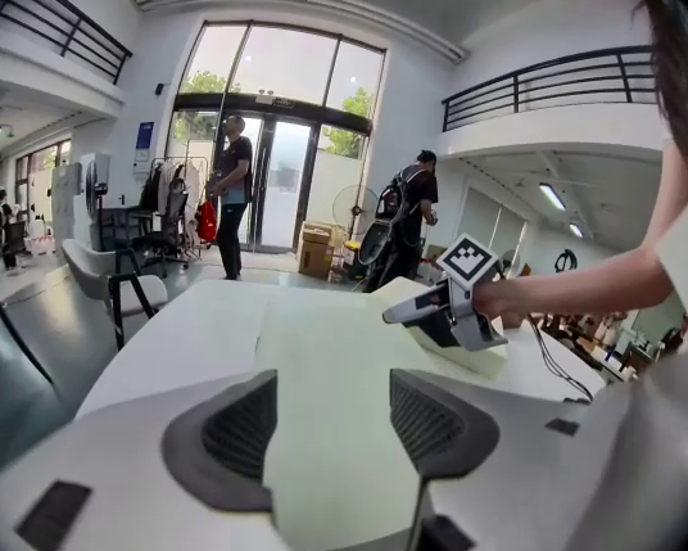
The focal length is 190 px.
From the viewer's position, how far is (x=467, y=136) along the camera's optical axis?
2.367 meters

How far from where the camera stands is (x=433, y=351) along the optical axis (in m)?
0.376

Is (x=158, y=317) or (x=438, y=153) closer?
(x=158, y=317)

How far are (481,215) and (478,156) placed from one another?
1.640 m

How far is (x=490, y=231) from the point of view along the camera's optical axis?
4308 millimetres

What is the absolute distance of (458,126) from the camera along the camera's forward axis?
267.9 cm

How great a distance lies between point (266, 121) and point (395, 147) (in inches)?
88.48

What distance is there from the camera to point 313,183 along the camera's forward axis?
3129mm

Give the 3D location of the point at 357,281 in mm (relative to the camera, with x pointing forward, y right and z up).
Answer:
(2909, 205, -97)

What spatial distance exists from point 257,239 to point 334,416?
3.448 metres

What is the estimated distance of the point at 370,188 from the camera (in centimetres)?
313.9

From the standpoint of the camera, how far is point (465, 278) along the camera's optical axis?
23.9 centimetres

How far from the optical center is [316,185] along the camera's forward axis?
10.340 feet

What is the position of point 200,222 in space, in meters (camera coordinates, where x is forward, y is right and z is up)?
(2.434, -2.147, 0.803)

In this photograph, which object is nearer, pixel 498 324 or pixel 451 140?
pixel 498 324

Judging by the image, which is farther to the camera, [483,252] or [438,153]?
[438,153]

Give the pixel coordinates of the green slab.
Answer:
[334, 375]

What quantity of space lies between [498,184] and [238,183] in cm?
547.1
